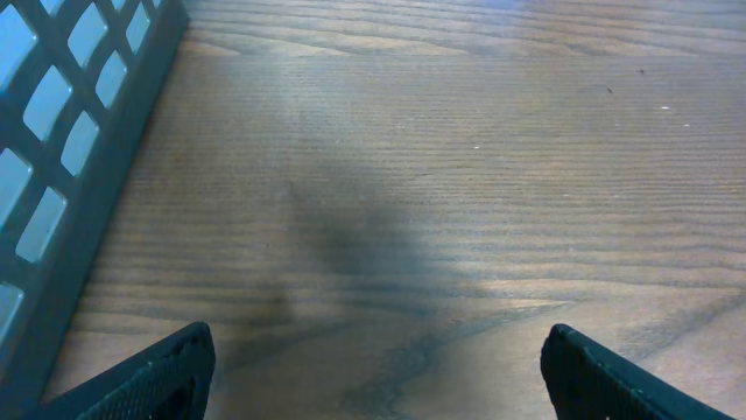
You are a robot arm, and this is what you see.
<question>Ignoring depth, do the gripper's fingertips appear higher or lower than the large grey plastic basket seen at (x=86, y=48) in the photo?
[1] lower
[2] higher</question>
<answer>[1] lower</answer>
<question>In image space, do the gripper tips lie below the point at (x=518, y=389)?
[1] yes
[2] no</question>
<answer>[2] no</answer>
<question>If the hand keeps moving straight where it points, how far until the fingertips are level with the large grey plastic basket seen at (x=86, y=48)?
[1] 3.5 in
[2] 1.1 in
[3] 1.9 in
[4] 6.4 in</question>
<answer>[1] 3.5 in</answer>
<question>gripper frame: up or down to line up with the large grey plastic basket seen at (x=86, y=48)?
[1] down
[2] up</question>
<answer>[2] up</answer>
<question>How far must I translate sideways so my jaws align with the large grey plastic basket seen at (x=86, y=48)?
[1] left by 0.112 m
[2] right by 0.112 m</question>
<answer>[1] left by 0.112 m</answer>
